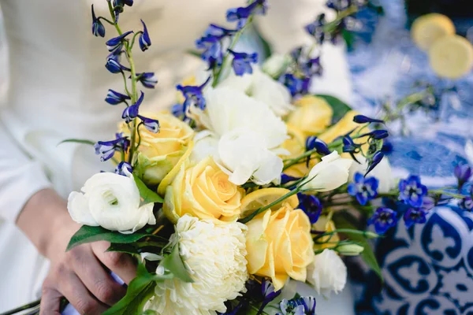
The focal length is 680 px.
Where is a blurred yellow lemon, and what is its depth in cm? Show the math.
Pixel: (266, 200)
Edge pixels: (241, 204), (296, 195)
Size in pixels = √((296 - 241)² + (204 - 195)²) = 56 px
True size ≈ 4.4 cm
Depth = focal length · true size / size in pixels = 680 · 4.4 / 56 = 53.4 cm
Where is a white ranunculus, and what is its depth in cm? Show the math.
Pixel: (110, 204)
Edge pixels: (68, 196), (152, 212)
Size in pixels = √((152 - 68)² + (212 - 196)²) = 86 px
True size ≈ 6.1 cm
Depth = focal length · true size / size in pixels = 680 · 6.1 / 86 = 48.2 cm
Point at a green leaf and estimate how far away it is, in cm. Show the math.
Pixel: (102, 236)
Edge pixels: (71, 238), (150, 235)
Size in pixels = √((150 - 71)² + (238 - 235)²) = 79 px
True size ≈ 5.7 cm
Depth = focal length · true size / size in pixels = 680 · 5.7 / 79 = 49.1 cm
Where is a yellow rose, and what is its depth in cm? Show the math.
Pixel: (280, 245)
Edge pixels: (276, 289), (284, 203)
Size in pixels = √((284 - 276)² + (289 - 203)²) = 86 px
True size ≈ 6.6 cm
Depth = focal length · true size / size in pixels = 680 · 6.6 / 86 = 52.2 cm
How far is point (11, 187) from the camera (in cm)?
73.6
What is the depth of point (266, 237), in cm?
51.7
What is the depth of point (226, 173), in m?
0.527
